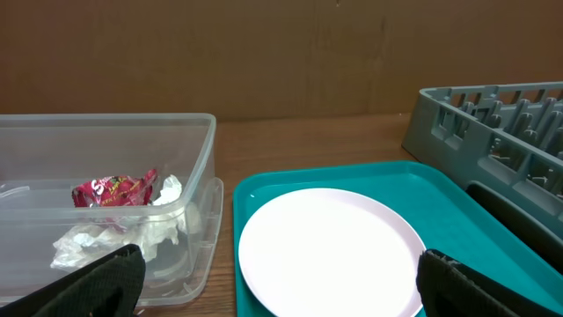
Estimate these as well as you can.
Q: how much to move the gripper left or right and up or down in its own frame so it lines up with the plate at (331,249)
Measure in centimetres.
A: Move 5.2 cm to the right and 14.7 cm down.
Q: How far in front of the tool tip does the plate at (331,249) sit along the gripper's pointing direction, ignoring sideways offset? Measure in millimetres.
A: Still 159 mm.
